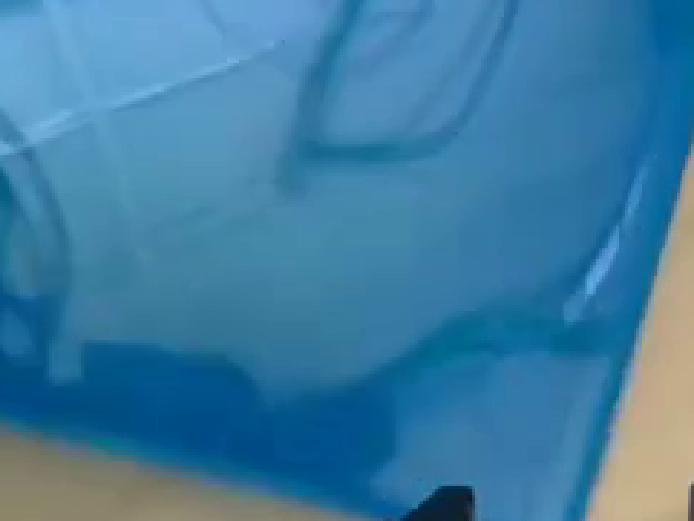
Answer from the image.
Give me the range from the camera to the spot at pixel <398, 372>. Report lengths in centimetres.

Maybe 14.7 centimetres.

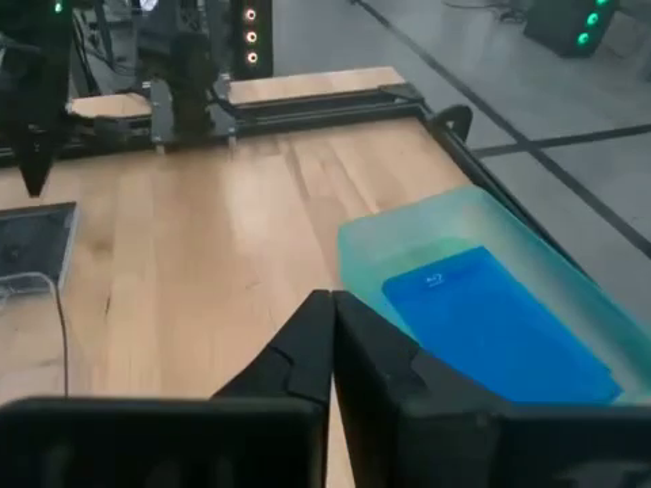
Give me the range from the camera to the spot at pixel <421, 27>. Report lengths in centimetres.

Maybe 344.7 centimetres.

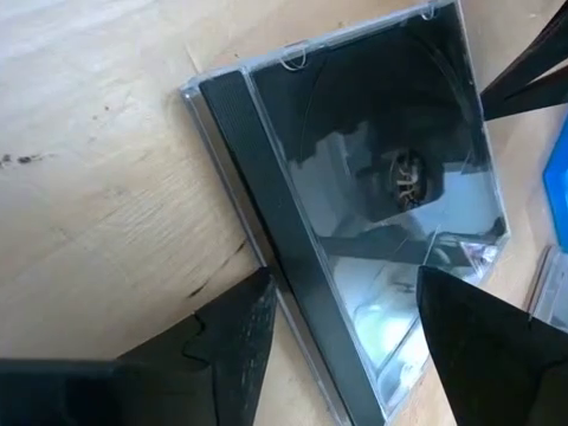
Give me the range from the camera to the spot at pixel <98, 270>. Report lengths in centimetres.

Maybe 7.8 centimetres.

